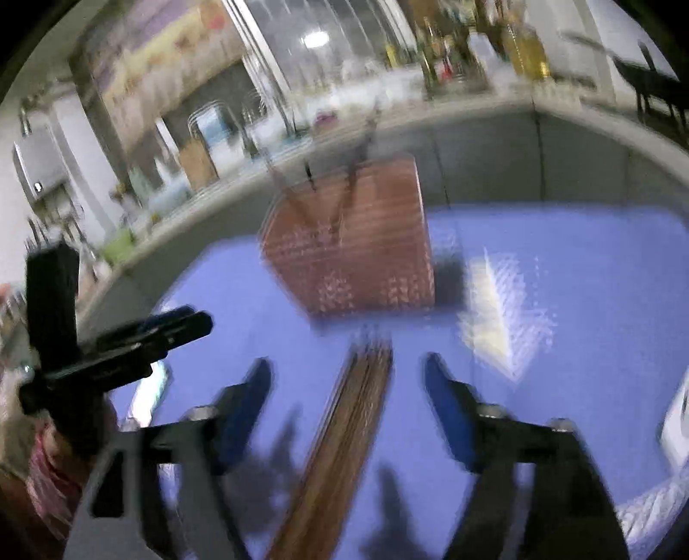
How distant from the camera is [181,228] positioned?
853 mm

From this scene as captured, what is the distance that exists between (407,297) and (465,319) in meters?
0.061

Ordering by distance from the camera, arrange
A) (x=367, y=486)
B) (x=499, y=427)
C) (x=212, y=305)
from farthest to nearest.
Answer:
(x=212, y=305) → (x=367, y=486) → (x=499, y=427)

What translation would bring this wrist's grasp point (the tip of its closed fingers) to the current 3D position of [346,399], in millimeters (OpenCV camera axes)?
(-2, 56, 93)

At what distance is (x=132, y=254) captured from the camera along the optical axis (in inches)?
37.25

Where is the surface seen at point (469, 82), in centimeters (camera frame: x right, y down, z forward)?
(40.7, -71.1, 59.8)

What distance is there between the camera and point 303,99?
3.159 ft

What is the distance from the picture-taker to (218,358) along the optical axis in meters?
0.323

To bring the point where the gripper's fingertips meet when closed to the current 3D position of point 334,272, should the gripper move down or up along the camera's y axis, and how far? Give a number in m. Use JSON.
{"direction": "up", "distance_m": 0.058}

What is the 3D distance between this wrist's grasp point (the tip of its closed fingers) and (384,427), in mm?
99

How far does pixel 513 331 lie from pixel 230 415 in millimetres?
226

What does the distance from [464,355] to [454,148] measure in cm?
67.2

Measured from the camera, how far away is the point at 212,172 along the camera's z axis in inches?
46.18

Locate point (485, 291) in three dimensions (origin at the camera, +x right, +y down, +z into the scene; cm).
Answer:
(14.0, -0.4, 24.4)

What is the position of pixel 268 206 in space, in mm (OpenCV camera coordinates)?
(-253, -286, 793)

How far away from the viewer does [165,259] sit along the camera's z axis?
0.958 metres

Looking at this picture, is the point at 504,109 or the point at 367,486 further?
the point at 504,109

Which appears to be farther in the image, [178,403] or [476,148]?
[476,148]

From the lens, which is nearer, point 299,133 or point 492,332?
point 492,332

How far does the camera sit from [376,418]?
0.658 ft

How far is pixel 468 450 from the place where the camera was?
0.066 meters

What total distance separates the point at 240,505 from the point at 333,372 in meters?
0.169

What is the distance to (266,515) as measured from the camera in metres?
0.164

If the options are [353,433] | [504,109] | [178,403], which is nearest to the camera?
[353,433]

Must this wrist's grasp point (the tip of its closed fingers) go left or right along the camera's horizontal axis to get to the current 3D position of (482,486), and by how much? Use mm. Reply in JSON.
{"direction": "right", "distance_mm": 32}

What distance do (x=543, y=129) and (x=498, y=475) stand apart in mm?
891

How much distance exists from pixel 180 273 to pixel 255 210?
51.2 centimetres
